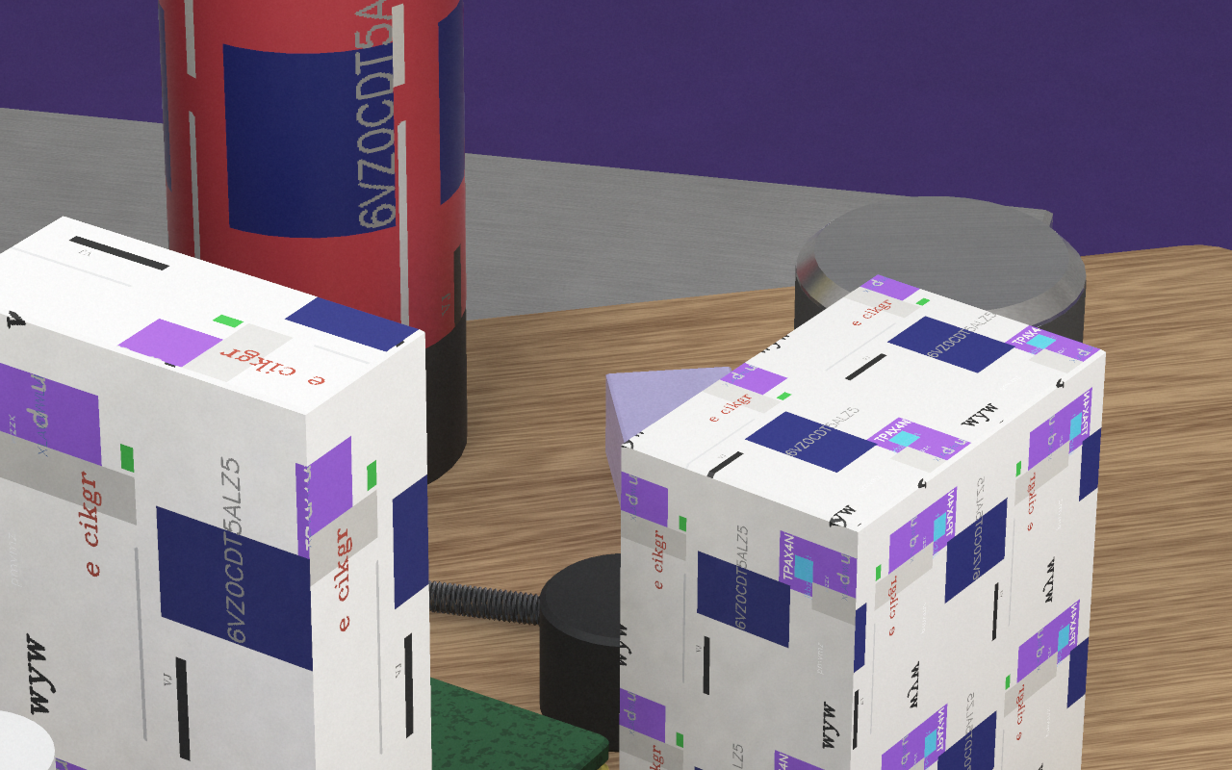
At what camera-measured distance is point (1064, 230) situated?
3057 mm

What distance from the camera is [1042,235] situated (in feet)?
3.71

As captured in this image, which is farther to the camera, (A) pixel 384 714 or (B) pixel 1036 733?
(B) pixel 1036 733

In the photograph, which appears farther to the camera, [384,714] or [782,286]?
[782,286]

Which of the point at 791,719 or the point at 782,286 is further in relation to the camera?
the point at 782,286

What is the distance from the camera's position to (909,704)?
3.243 feet

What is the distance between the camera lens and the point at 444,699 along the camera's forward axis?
113.0 centimetres

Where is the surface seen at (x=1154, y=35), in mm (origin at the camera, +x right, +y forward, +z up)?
(361, 3310, 234)

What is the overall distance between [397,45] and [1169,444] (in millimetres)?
238

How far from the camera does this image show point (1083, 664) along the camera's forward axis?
3.441 feet

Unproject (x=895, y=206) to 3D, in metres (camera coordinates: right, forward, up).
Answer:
(0.065, 1.144, 0.041)

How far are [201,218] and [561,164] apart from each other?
0.735 ft

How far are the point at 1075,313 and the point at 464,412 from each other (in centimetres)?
22.4

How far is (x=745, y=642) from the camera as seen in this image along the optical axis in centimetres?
98.0

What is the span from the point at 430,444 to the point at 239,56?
123mm

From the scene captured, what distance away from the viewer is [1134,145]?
10.374ft

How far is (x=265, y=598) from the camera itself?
37.21 inches

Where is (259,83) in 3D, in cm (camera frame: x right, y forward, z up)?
(-8.7, 120.6, 7.4)

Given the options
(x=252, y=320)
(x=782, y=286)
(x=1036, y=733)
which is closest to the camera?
(x=252, y=320)

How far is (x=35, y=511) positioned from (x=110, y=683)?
3.8cm

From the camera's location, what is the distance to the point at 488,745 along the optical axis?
1.11m

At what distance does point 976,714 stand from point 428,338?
0.28 meters

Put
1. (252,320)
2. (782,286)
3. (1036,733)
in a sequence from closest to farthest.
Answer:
(252,320)
(1036,733)
(782,286)
